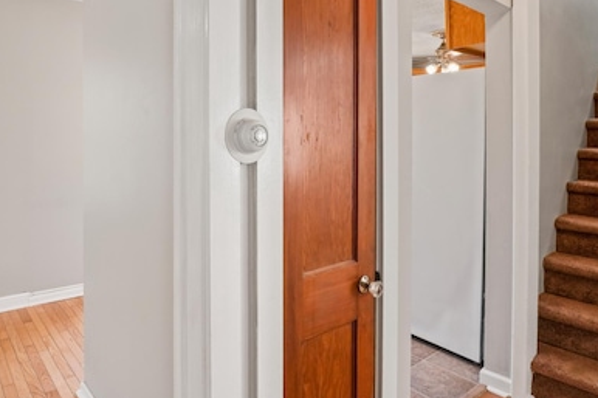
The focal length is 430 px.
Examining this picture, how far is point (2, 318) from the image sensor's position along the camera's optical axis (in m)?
3.28

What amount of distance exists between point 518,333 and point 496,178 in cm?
85

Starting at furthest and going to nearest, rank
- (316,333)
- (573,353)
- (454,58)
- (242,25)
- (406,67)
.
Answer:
(454,58) → (573,353) → (406,67) → (316,333) → (242,25)

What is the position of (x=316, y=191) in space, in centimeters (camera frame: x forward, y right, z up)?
(137, 5, 3)

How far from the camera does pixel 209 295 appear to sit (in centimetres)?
113

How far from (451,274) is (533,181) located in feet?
2.76

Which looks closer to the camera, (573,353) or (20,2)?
(573,353)

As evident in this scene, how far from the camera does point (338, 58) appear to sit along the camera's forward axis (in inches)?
55.3

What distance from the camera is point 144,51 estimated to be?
1.52 metres

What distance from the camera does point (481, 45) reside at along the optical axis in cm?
312

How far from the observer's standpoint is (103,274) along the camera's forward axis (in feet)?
6.44

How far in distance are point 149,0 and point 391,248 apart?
4.11ft

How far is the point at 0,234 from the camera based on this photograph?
3.35 m

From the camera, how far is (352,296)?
151 centimetres

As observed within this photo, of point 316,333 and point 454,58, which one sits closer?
point 316,333

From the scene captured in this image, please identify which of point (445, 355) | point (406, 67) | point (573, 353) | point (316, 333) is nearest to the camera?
point (316, 333)

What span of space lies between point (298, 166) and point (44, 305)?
10.9ft

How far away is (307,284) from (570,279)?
2060 mm

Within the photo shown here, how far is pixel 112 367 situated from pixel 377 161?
1.47 m

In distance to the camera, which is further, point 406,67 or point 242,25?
point 406,67

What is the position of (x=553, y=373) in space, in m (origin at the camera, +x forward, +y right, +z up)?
(2.47, 1.32, -0.91)

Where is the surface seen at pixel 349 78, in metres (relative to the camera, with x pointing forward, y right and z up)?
(1.45, 0.16, 0.40)

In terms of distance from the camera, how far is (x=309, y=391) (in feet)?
4.56
